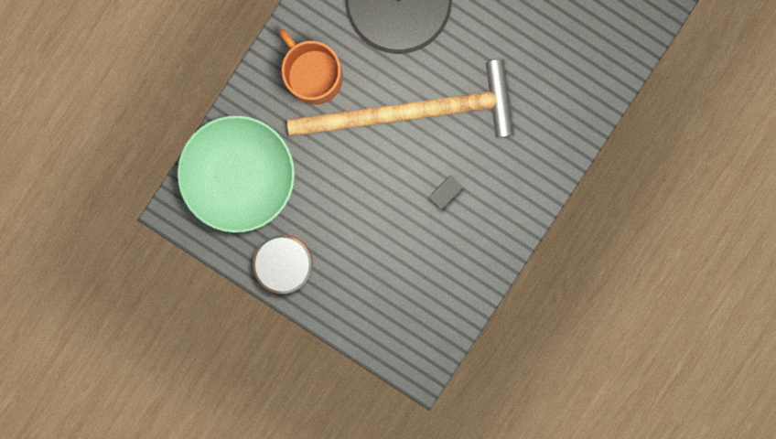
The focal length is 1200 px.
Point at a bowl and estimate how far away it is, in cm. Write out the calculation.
Position in the image: (235, 174)
Opposite edges: (217, 228), (254, 119)
Size in pixels = sqrt((254 - 217)^2 + (228 - 119)^2) = 115 px
True size ≈ 16.5 cm
Depth = focal length * true size / size in pixels = 1200 * 16.5 / 115 = 172.2 cm
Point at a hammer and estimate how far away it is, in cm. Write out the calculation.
Position in the image: (421, 109)
Opposite edges: (287, 127), (508, 97)
Size in pixels = sqrt((508 - 287)^2 + (127 - 97)^2) = 223 px
True size ≈ 32.2 cm
Depth = focal length * true size / size in pixels = 1200 * 32.2 / 223 = 173.3 cm
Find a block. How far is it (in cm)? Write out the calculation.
Position in the image: (446, 192)
Opposite edges: (435, 203), (457, 181)
Size in pixels = sqrt((457 - 435)^2 + (203 - 181)^2) = 31 px
True size ≈ 4.5 cm
Depth = focal length * true size / size in pixels = 1200 * 4.5 / 31 = 174.2 cm
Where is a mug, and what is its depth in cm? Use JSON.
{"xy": [311, 70], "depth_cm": 176.2}
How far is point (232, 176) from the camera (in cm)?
176.5
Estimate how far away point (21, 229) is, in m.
2.646
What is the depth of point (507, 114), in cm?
174.3
